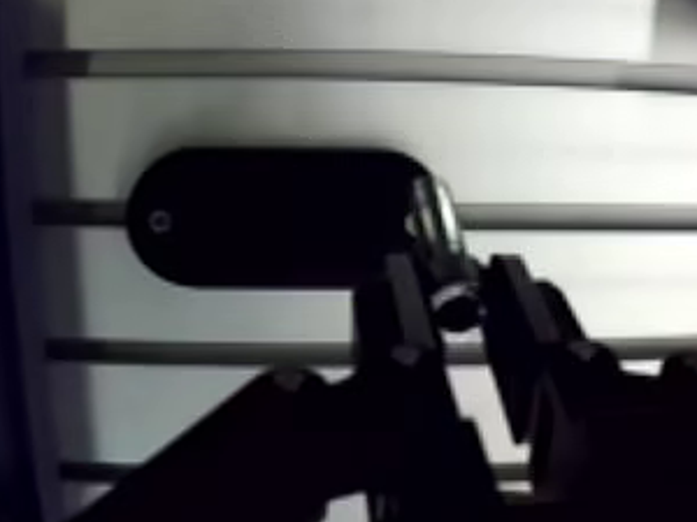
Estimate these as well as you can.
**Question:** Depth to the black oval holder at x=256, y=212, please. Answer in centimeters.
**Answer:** 27.8 centimeters

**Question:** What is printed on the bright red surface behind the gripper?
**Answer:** The surface behind the gripper is not red; it is pale white or grey with darker grey stripes running across it.

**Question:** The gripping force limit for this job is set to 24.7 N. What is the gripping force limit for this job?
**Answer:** The gripping force limit for this job is 24.7 N.

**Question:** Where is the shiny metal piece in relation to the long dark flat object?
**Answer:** The shiny metal piece is at the right end of the long dark flat object.

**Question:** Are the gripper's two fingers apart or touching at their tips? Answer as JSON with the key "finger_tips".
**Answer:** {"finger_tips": "apart"}

